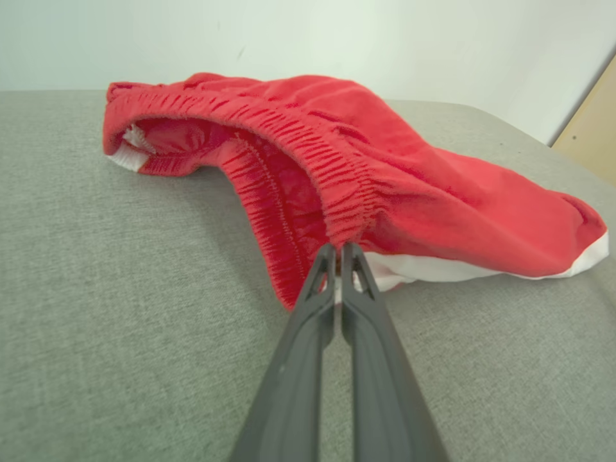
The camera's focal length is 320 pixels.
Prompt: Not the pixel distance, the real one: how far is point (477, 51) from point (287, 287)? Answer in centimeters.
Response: about 80.2 centimeters

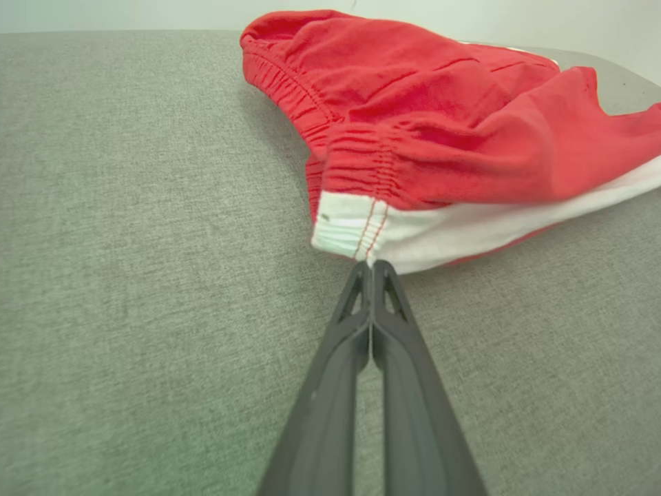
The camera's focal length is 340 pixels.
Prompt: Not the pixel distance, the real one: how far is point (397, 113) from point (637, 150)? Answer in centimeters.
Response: about 14.5 centimeters

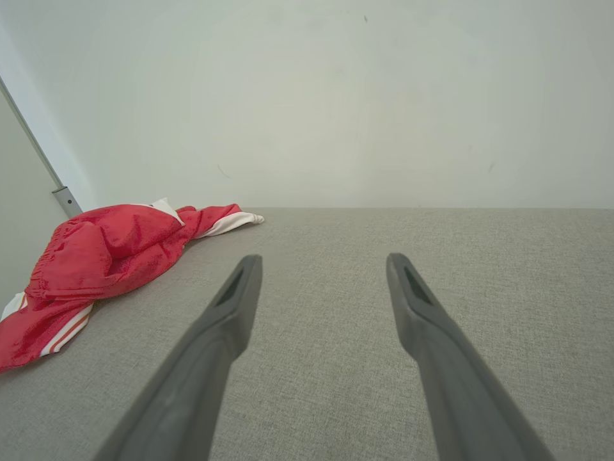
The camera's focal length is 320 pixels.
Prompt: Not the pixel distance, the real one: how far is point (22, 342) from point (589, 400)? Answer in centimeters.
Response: about 43.5 centimeters

